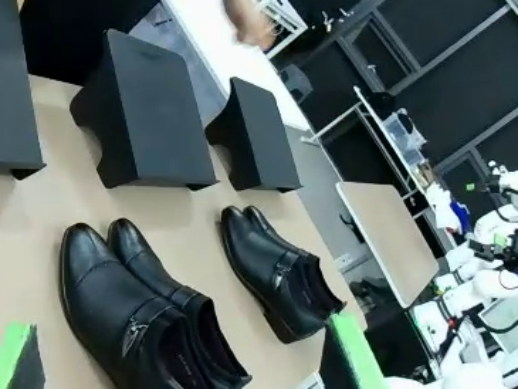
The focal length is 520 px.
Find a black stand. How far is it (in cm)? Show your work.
Pixel: (247, 128)
Endpoints: (231, 89), (264, 187)
Span in the image = √((264 − 231)² + (187 − 89)²) = 103 px
Actual span ≈ 22.3 cm
Depth = focal length × actual span ÷ span in the image = 520 × 22.3 ÷ 103 = 112.6 cm
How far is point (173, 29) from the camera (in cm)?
146.2
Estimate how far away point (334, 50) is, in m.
4.924
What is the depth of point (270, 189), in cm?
113.6
